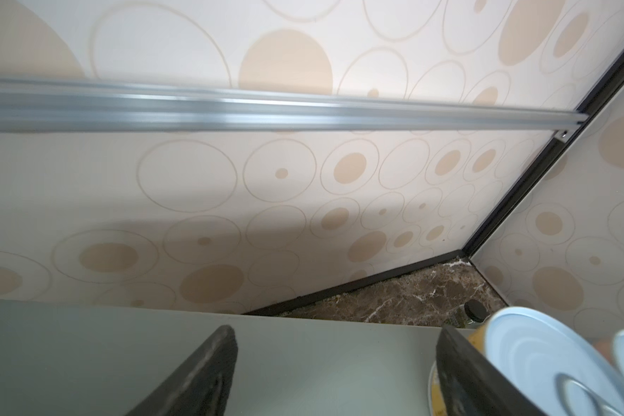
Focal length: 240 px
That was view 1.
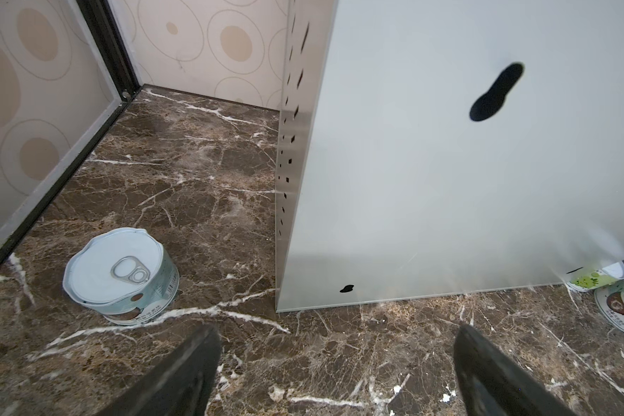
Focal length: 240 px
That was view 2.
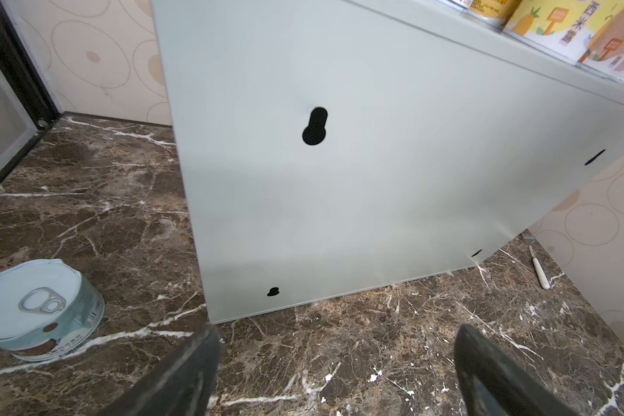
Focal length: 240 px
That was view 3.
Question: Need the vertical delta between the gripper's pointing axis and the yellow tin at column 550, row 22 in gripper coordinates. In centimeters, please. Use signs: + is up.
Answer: 12.7

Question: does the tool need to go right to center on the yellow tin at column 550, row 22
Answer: Yes

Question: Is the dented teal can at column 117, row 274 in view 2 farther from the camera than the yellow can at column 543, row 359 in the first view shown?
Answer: Yes

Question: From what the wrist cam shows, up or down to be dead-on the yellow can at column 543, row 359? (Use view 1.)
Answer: down

